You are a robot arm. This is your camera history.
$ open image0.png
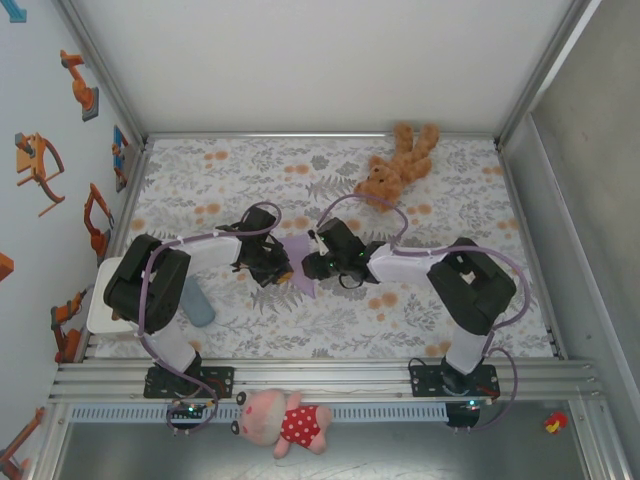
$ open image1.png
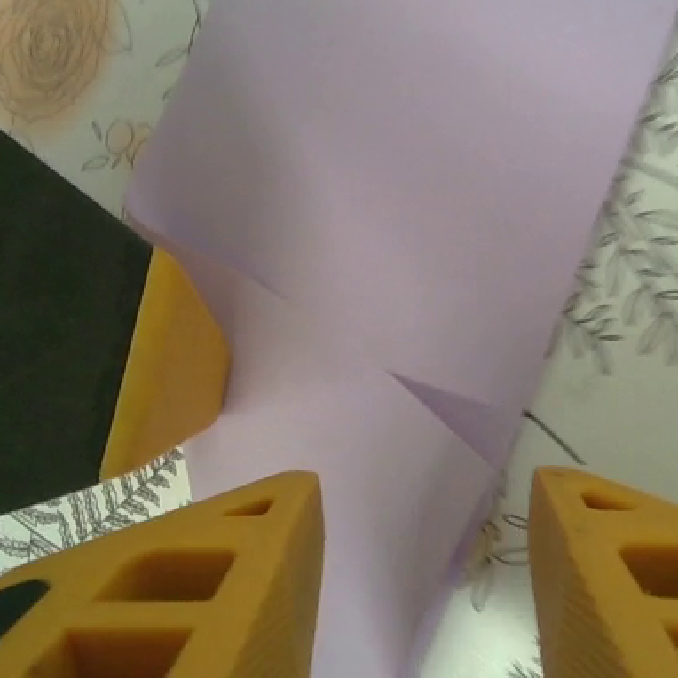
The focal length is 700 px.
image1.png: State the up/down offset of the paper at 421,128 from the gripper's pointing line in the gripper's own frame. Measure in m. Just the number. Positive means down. -0.034
